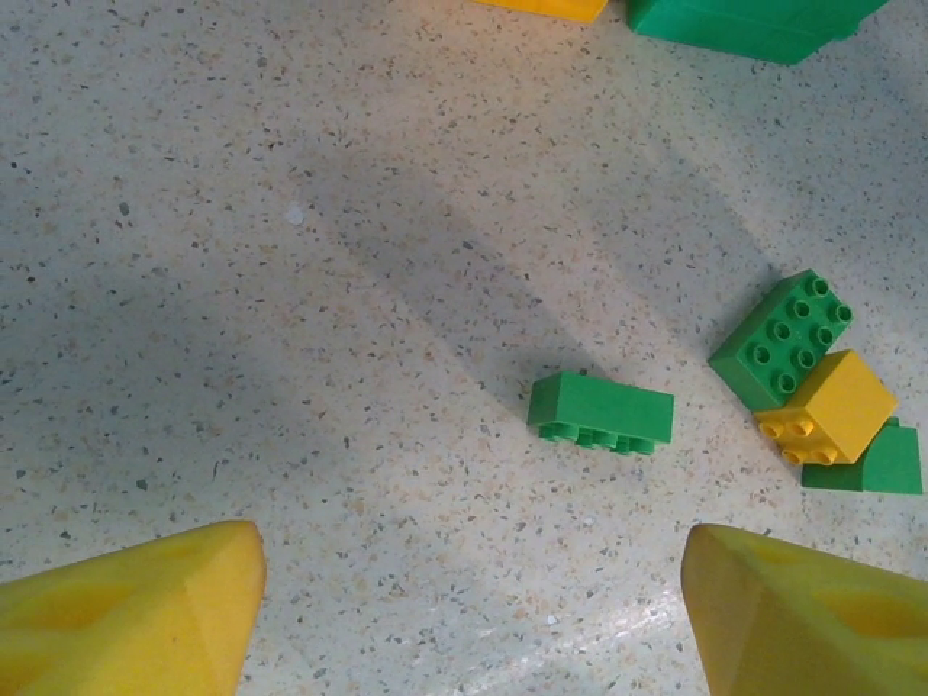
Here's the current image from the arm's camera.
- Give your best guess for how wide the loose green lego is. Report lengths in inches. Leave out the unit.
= 1.0
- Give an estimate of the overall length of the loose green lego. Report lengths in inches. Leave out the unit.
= 2.2
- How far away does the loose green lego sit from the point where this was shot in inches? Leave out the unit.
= 8.3
